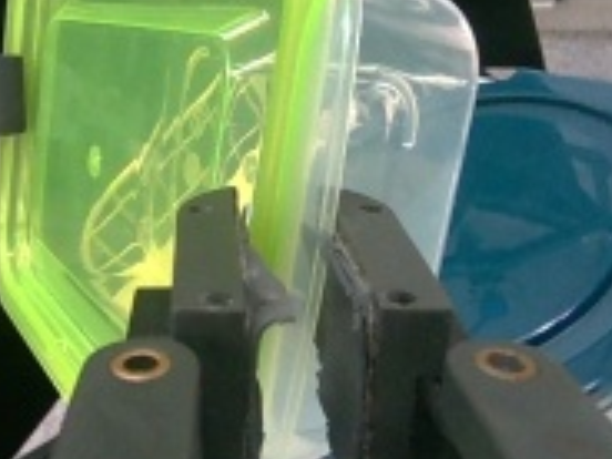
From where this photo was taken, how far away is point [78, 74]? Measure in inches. ~8.2 in
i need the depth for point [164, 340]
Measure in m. ~0.074 m
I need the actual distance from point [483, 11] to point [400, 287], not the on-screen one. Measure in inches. ~59.2 in
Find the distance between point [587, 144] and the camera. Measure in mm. ~237 mm
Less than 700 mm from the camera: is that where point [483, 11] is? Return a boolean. False
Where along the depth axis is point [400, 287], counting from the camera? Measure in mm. ~82 mm
